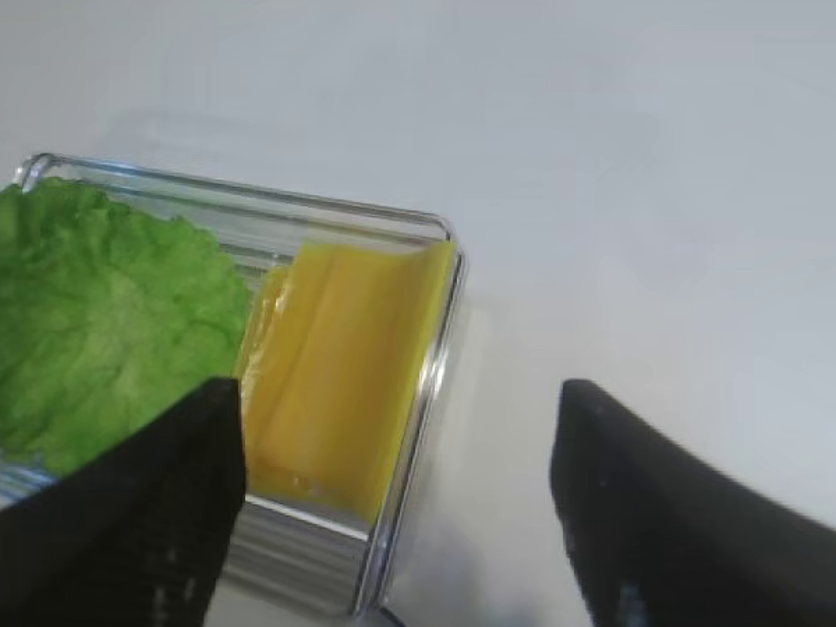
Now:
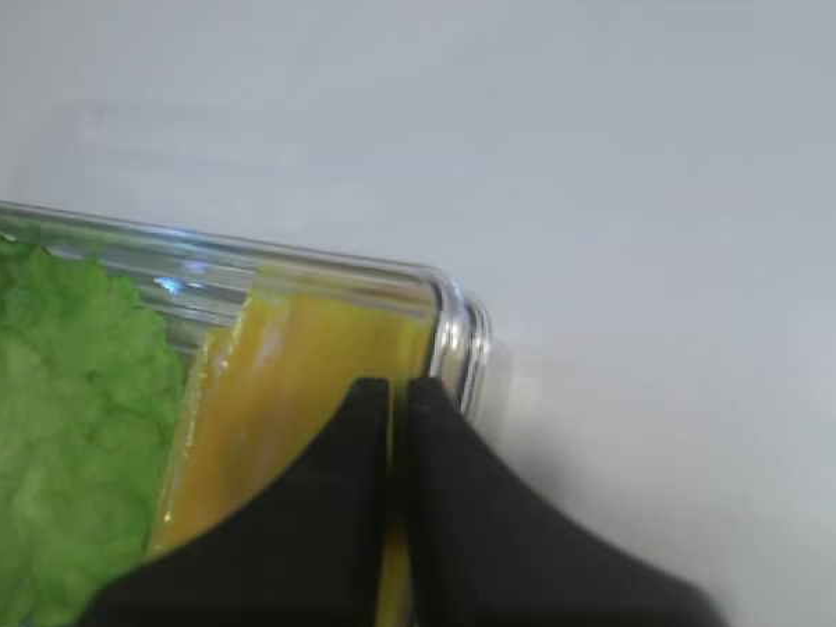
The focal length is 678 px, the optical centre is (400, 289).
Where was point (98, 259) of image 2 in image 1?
[183, 219]
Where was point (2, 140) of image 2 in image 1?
[72, 131]
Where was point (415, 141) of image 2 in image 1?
[413, 156]
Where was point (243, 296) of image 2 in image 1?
[292, 249]
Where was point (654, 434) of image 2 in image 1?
[562, 347]
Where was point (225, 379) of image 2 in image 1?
[284, 300]
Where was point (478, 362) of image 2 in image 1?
[452, 302]
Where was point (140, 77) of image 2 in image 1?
[198, 94]
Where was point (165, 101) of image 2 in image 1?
[219, 113]
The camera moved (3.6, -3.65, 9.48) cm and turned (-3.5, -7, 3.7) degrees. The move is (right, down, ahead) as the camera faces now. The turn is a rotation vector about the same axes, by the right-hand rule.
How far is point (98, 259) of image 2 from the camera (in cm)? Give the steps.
In image 1: (183, 219)
Lens distortion: small
Corrected for the turn = (183, 219) rotated by (3.5, 7, -3.7) degrees = (265, 191)
Shift in x = 265 - 98 = 167 px
Pixels from centre = 265 - 400 = -135 px
Depth = (focal length · move right - pixels from centre · move ahead) / shift = (678 · 3.6 - (-135) · 9.48) / 167 = (2440.8 - (-1279.8)) / 167 = 3720.6 / 167 = 22.3 cm
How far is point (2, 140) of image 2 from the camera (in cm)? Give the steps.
In image 1: (72, 131)
Lens distortion: small
Corrected for the turn = (72, 131) rotated by (3.5, 7, -3.7) degrees = (155, 114)
Shift in x = 155 - 2 = 153 px
Pixels from centre = 155 - 400 = -245 px
Depth = (focal length · move right - pixels from centre · move ahead) / shift = (678 · 3.6 - (-245) · 9.48) / 153 = (2440.8 - (-2322.6)) / 153 = 4763.4 / 153 = 31.1 cm
